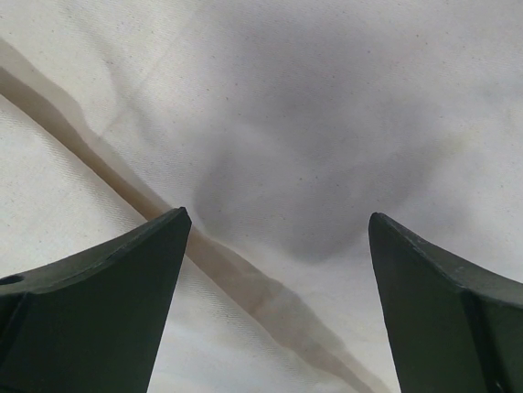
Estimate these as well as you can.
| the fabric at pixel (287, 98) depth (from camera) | 151 mm. |
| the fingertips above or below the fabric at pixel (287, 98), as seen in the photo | Below. |
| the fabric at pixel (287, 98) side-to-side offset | Right: 4 mm. |
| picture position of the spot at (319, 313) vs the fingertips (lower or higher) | Lower. |
